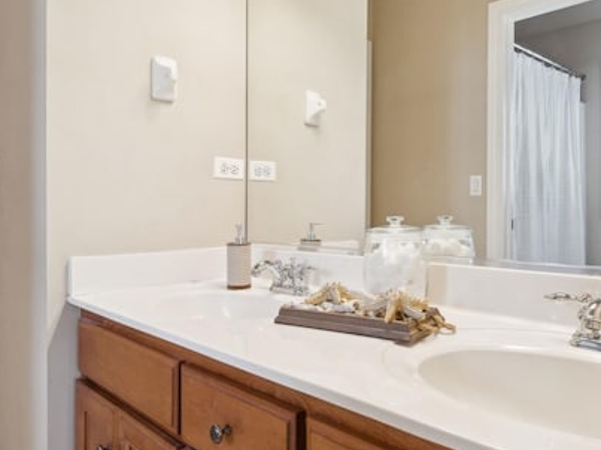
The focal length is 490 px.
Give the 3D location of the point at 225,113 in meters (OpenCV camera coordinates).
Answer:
(-0.25, -0.38, 1.68)

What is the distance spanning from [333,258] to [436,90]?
21.2 inches

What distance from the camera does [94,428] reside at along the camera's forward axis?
1.26 meters

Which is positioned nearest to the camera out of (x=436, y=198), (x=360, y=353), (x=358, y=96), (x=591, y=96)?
(x=360, y=353)

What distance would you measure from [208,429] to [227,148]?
1.03 meters

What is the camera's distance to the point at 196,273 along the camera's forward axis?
5.23ft

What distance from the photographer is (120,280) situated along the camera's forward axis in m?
1.42

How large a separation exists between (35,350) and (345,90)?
3.77ft

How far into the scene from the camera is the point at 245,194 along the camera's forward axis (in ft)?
5.73

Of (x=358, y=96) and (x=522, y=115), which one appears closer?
(x=522, y=115)

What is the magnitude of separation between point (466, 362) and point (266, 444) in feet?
1.14

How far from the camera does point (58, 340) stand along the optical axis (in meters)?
1.37

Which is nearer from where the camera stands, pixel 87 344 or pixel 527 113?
pixel 527 113

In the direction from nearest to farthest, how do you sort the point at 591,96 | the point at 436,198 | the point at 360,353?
the point at 360,353
the point at 591,96
the point at 436,198

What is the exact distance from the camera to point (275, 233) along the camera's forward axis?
1.68 m

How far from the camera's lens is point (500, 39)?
109 centimetres

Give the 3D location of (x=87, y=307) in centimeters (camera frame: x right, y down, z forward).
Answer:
(-52, 20, 127)

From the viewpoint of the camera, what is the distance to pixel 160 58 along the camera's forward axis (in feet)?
4.89

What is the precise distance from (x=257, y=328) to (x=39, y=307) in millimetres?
720

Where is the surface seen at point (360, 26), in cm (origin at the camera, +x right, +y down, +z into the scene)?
(18, -59, 143)

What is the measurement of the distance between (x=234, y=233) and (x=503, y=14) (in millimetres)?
1086

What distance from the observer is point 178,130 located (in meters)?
1.55
